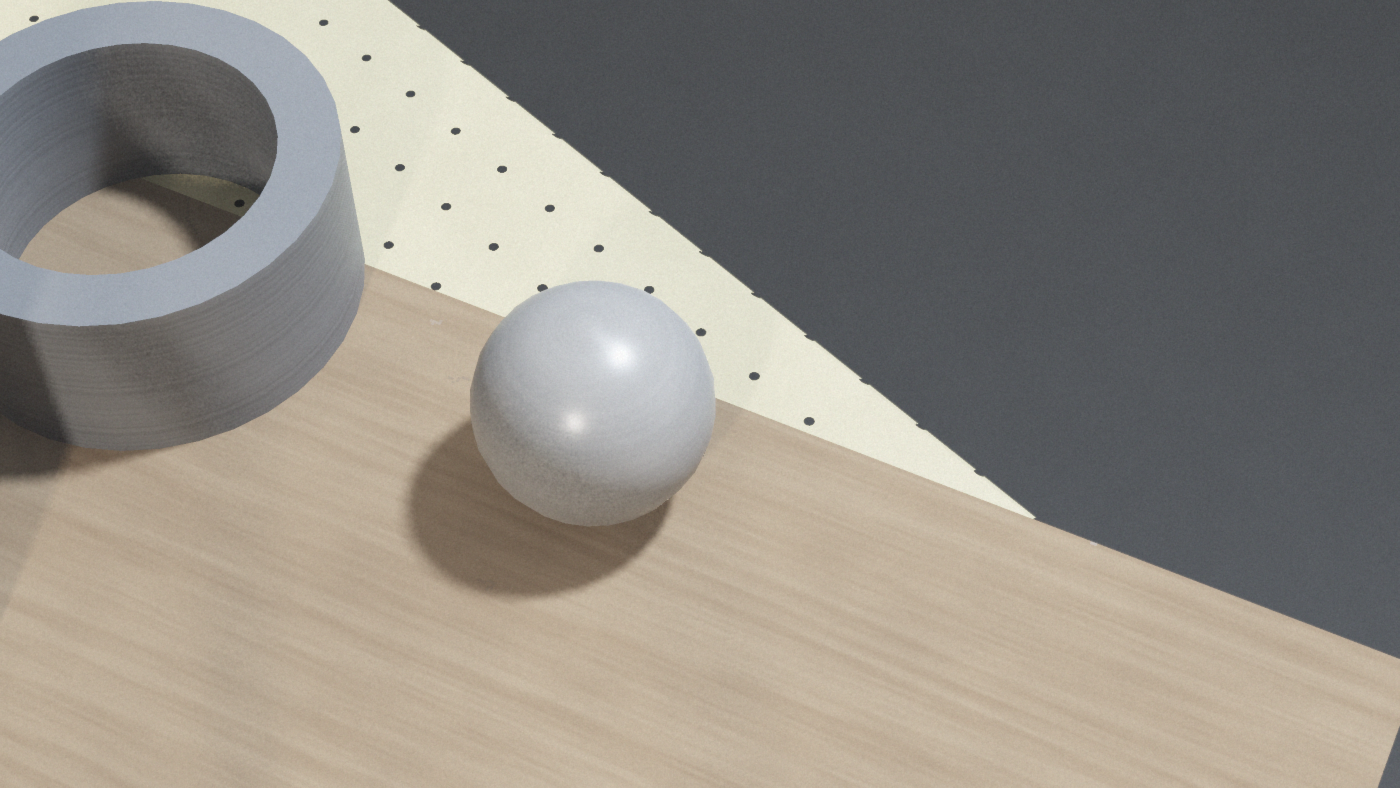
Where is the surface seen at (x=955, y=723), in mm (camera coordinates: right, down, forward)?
(57, 73, 536)

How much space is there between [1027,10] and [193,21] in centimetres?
143.0

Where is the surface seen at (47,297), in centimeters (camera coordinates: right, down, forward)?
(-15.0, -2.2, 55.2)

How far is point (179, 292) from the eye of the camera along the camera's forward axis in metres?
0.552

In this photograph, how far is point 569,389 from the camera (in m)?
0.528

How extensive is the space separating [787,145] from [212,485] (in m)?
1.327

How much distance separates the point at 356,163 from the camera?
2.106ft

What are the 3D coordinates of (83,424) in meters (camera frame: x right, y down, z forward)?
(-0.148, 0.007, 0.577)

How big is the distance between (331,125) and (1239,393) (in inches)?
48.63

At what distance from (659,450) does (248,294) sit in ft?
0.344

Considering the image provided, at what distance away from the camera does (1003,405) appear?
1.718m

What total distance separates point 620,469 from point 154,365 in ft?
0.378

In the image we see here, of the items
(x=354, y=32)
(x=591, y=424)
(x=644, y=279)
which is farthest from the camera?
(x=354, y=32)

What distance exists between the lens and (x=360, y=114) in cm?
65.3

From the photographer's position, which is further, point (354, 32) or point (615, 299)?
point (354, 32)

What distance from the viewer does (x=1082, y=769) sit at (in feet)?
1.735

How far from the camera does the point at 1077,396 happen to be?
1.722 metres

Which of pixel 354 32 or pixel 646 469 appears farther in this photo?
pixel 354 32

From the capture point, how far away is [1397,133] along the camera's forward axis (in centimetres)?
187.5

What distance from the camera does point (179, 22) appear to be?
606 mm

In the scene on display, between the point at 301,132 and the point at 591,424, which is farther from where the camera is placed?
the point at 301,132

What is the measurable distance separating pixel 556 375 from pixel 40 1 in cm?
24.2

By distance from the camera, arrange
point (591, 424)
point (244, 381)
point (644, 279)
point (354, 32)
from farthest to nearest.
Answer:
point (354, 32) → point (644, 279) → point (244, 381) → point (591, 424)
